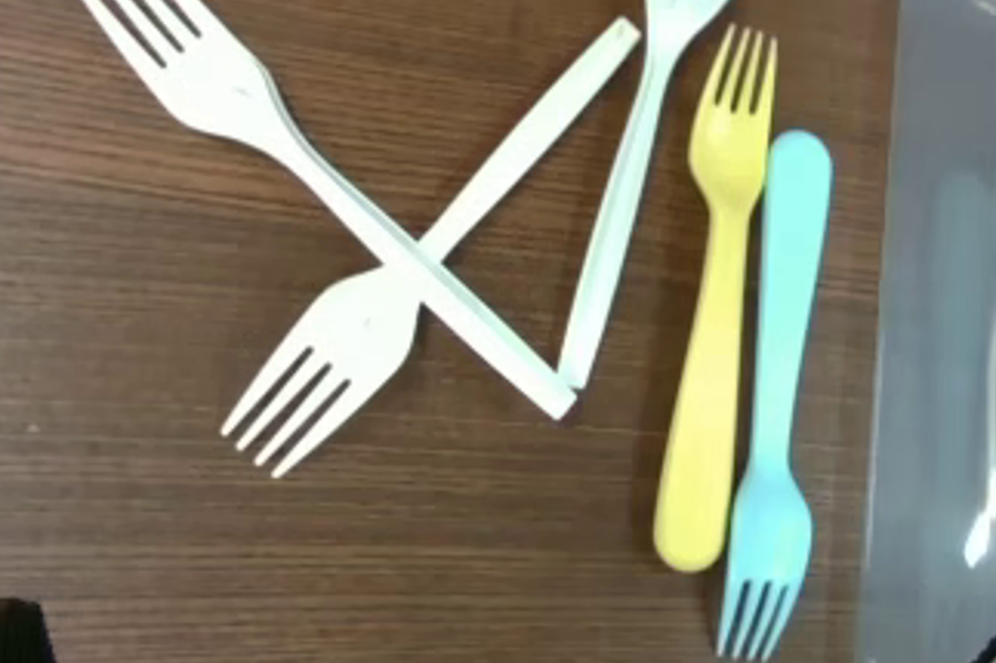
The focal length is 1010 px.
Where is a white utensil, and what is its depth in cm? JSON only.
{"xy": [195, 63], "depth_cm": 26.2}
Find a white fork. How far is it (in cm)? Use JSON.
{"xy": [343, 350], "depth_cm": 25.2}
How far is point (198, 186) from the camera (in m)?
0.26
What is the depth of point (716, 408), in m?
0.29
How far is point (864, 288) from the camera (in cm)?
31.5
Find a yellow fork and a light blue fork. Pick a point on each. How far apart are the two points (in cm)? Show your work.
Yellow fork: at (735, 109), depth: about 30.6 cm
Light blue fork: at (769, 550), depth: about 28.3 cm
Difference across the image: about 12.9 cm
Depth difference = 30.6 - 28.3 = 2.3 cm
Distance = sqrt(difference across the image^2 + depth difference^2) = sqrt(12.9^2 + 2.3^2) = 13.1 cm
